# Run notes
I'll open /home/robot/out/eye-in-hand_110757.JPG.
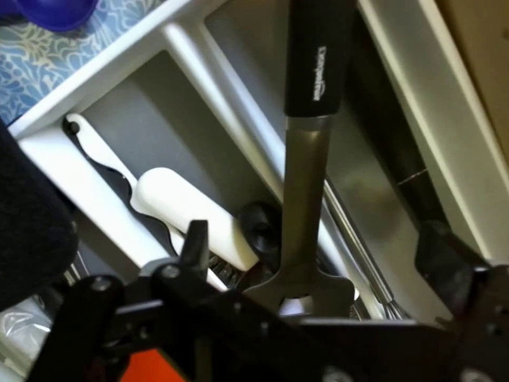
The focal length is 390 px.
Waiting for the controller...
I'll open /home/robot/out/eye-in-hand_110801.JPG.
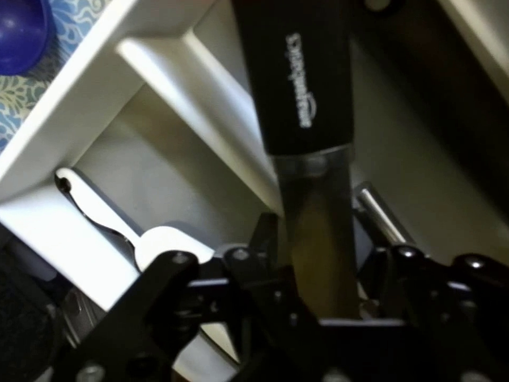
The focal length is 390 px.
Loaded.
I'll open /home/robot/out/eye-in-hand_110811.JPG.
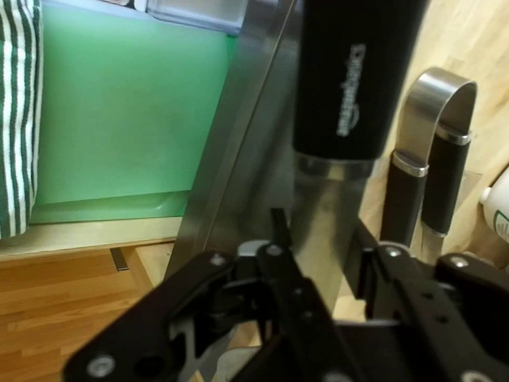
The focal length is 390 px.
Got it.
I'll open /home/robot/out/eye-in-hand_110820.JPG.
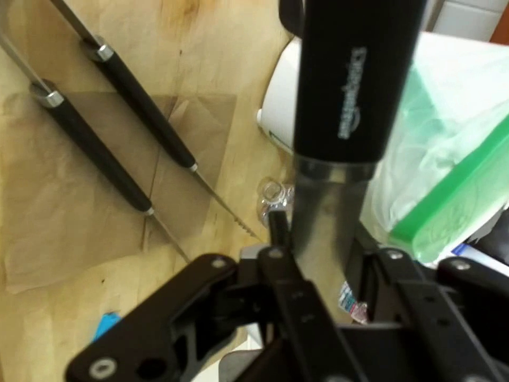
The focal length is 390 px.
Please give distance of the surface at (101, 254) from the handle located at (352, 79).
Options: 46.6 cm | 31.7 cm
31.7 cm
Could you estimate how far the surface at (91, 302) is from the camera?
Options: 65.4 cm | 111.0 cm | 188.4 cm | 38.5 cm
38.5 cm
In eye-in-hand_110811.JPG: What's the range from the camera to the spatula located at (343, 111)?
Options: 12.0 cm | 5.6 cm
12.0 cm
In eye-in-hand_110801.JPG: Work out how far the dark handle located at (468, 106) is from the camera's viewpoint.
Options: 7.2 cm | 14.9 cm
14.9 cm
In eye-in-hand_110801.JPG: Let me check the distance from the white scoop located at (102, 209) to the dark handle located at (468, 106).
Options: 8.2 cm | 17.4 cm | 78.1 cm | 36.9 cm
17.4 cm
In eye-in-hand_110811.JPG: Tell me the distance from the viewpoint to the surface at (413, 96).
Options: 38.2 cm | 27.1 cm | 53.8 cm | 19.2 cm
27.1 cm
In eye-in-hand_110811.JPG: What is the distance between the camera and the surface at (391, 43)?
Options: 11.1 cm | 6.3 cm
11.1 cm
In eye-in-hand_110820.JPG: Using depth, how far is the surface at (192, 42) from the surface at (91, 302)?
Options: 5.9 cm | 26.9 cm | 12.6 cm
26.9 cm
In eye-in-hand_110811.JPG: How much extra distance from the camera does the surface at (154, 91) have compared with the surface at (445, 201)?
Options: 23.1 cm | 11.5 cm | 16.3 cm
23.1 cm
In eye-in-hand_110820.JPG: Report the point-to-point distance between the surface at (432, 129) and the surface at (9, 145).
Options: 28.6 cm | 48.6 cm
28.6 cm
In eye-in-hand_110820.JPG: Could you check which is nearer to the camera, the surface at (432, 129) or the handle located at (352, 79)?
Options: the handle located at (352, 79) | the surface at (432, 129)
the handle located at (352, 79)
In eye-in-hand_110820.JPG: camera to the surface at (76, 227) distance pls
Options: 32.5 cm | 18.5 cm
32.5 cm
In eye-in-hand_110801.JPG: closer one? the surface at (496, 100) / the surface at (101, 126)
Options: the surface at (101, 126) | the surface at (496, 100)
the surface at (496, 100)
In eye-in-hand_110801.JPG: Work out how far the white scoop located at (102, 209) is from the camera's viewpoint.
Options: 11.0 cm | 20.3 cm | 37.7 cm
20.3 cm
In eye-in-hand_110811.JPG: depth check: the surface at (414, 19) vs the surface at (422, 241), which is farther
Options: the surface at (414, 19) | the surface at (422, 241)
the surface at (422, 241)
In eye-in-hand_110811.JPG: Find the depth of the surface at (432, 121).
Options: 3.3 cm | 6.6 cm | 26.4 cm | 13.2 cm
26.4 cm
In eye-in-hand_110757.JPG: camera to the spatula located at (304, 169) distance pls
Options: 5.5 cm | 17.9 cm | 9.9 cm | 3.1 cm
17.9 cm
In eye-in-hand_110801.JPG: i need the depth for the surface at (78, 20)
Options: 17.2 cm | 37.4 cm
17.2 cm
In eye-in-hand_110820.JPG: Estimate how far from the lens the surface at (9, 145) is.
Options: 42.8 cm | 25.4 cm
25.4 cm
